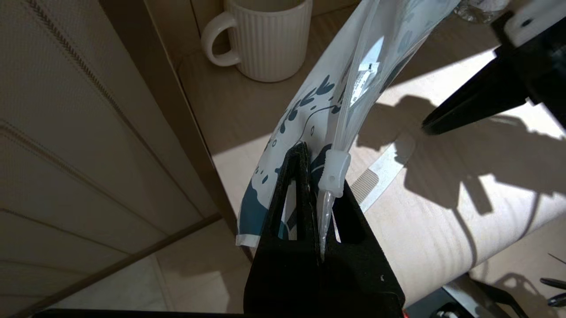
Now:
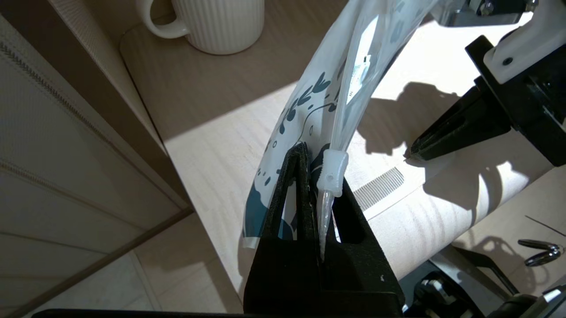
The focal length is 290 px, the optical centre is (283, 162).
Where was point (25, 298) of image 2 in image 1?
[54, 289]
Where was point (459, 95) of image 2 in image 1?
hidden
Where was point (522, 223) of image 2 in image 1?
[546, 262]
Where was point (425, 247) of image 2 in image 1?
[444, 272]
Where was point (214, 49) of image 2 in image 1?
[260, 77]
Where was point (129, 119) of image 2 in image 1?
[194, 136]
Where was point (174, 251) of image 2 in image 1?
[192, 258]
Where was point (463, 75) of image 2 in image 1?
hidden
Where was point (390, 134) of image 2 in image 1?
[416, 164]
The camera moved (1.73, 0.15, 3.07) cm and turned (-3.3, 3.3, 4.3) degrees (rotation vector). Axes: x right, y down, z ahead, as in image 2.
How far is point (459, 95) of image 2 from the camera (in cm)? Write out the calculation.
Match in image 1: hidden, so can't triangulate
Depth ≈ 30.4 cm
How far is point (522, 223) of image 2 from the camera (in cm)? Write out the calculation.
Match in image 1: (546, 262)
Lens distortion: small
With the camera's turn undone = (546, 262) rotated by (3.3, -3.3, -4.3) degrees = (519, 221)
Disparity in x = 519 - 522 = -3 px, too small to triangulate
Depth ≈ 107.5 cm
